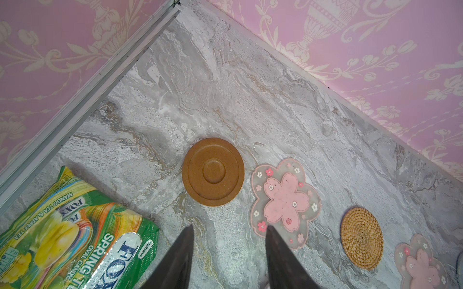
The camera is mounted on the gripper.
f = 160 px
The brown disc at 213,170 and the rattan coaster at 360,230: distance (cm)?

Roughly 33.1 cm.

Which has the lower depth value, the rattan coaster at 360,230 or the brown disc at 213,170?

The brown disc.

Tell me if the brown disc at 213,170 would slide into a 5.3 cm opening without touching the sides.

No.

